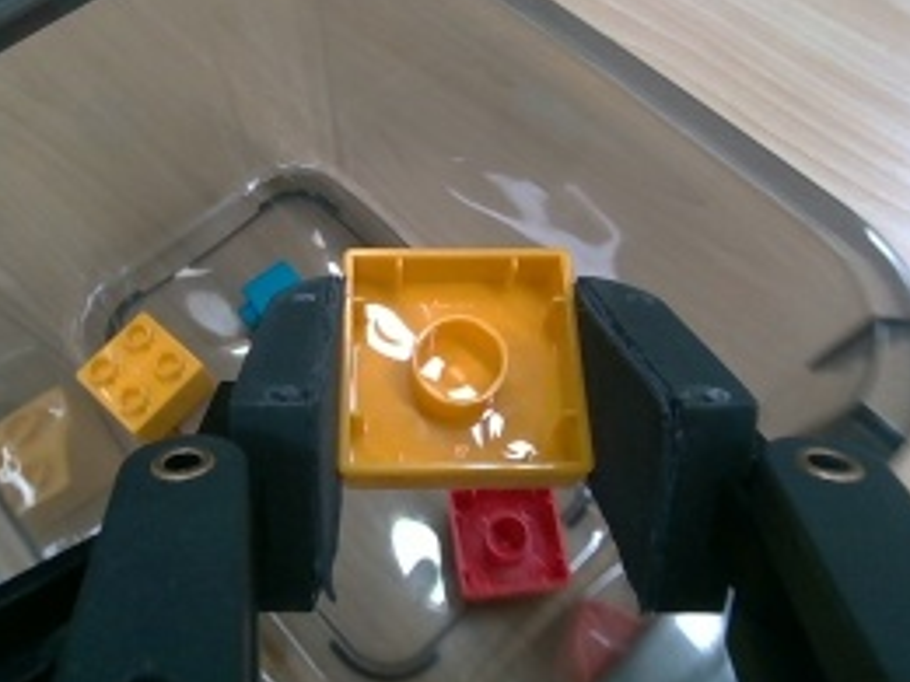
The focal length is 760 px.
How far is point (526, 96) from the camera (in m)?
0.206
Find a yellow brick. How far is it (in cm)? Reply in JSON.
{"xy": [145, 375], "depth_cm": 25.3}
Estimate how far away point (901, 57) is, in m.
0.336
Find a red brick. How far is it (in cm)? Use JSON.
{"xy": [505, 540], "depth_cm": 22.7}
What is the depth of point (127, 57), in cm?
25.1
